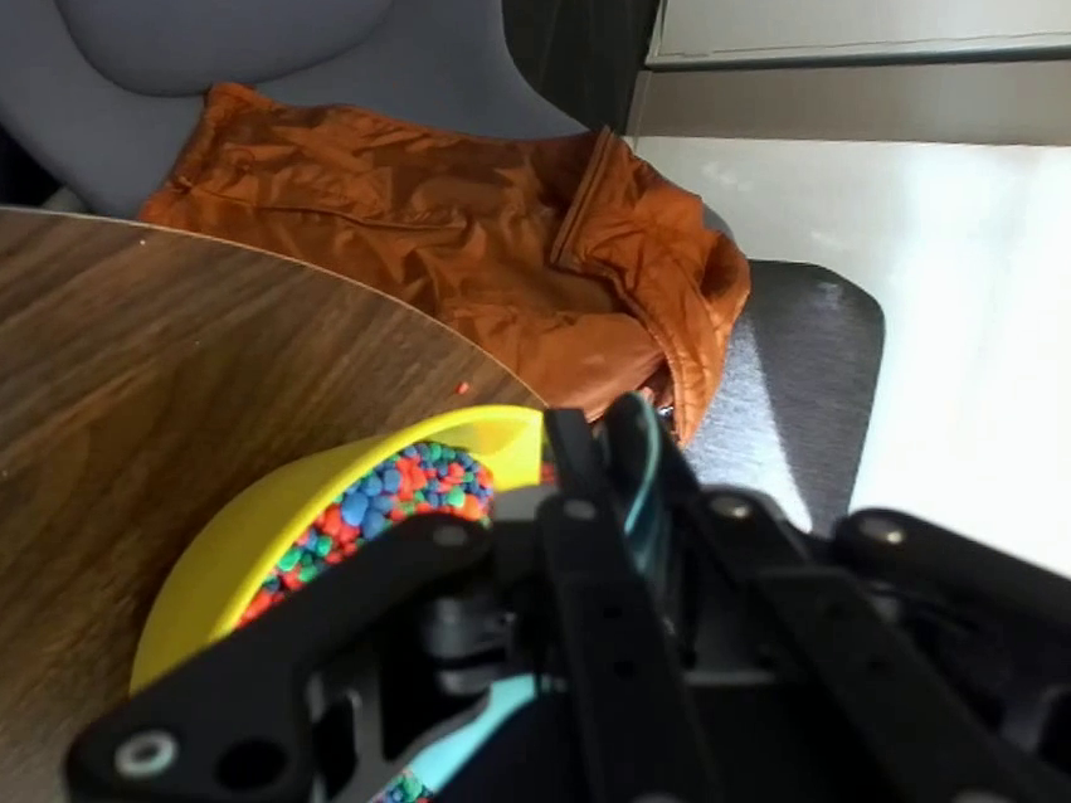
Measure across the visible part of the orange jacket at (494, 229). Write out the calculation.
Physical span ≈ 57.1 cm
Edges: (207, 99), (728, 335)
Span in pixels = √((728 − 207)² + (335 − 99)²) = 572 px
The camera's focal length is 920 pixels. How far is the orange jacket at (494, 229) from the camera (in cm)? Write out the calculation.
Distance from the camera = focal length × physical span / span in pixels = 920 × 57.1 / 572 = 91.8 cm
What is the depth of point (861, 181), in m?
1.805
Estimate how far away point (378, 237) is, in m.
0.839
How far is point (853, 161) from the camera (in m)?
1.815
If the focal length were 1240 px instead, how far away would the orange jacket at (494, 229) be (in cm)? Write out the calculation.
Distance from the camera = focal length × physical span / span in pixels = 1240 × 57.1 / 572 = 123.8 cm
